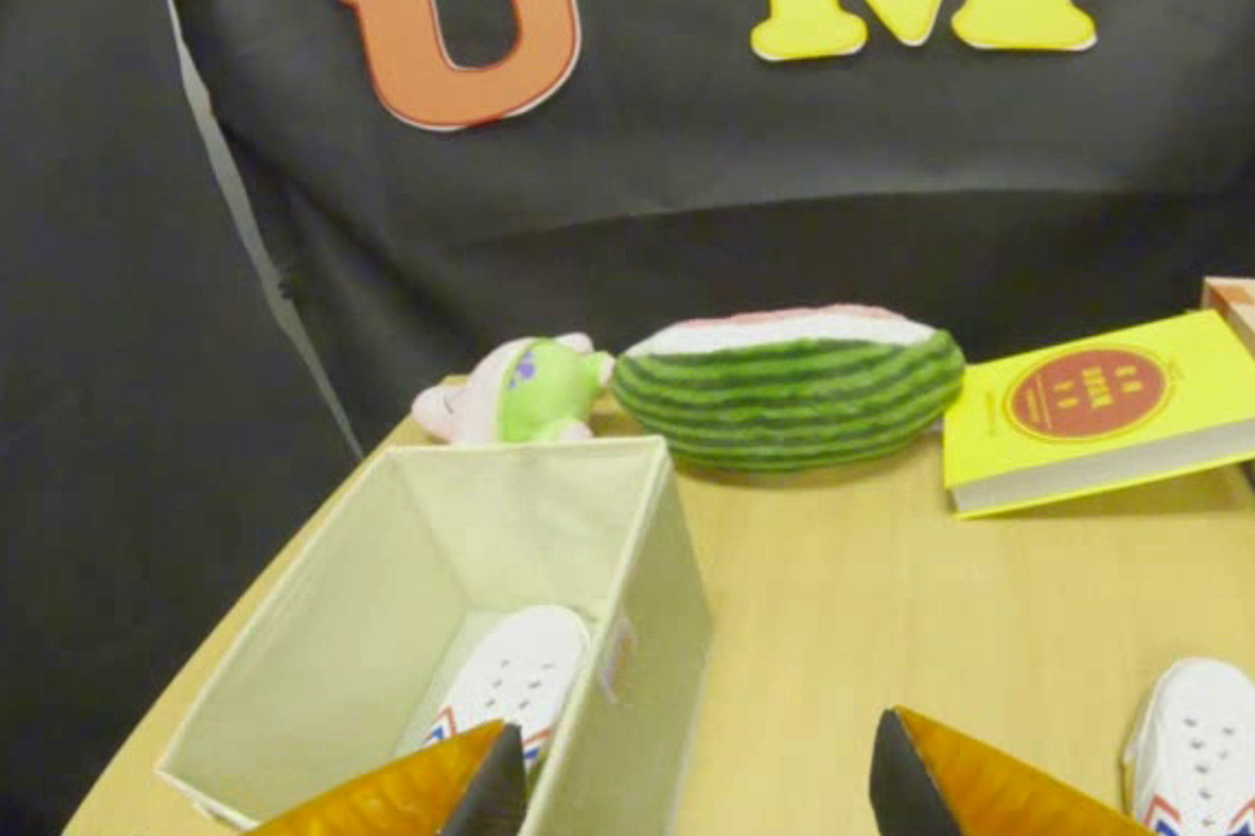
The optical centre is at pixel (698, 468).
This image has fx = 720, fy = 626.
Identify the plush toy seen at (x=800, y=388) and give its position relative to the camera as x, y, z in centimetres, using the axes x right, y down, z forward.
(7.6, -7.0, 53.8)
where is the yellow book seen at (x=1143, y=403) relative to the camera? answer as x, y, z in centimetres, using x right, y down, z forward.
(34.1, -5.8, 47.9)
